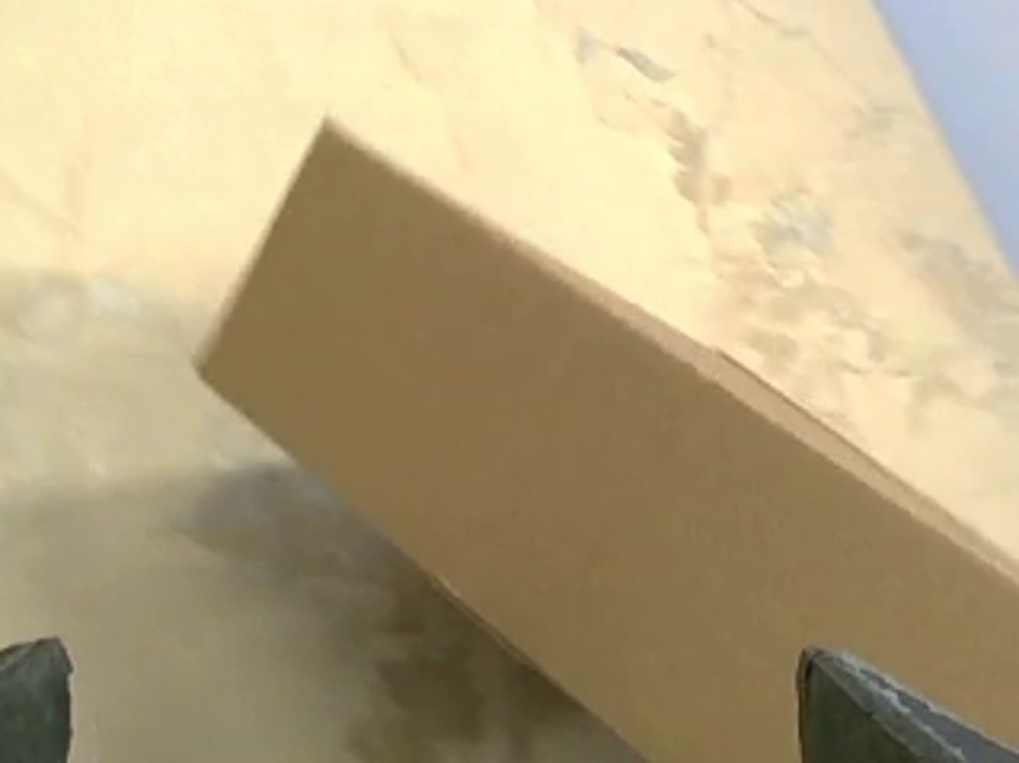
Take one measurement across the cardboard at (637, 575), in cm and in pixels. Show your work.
Actual span: about 6.8 cm
Edges: (560, 681), (772, 393)
Span in the image = sqrt((772 - 560)^2 + (681 - 393)^2) = 358 px
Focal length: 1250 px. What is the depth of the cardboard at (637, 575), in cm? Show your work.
Distance from the camera = focal length * actual span / span in the image = 1250 * 6.8 / 358 = 23.7 cm
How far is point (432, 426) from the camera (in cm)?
24.7
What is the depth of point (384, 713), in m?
0.384
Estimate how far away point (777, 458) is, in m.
0.220
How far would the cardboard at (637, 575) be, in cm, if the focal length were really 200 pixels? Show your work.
Distance from the camera = focal length * actual span / span in the image = 200 * 6.8 / 358 = 3.8 cm
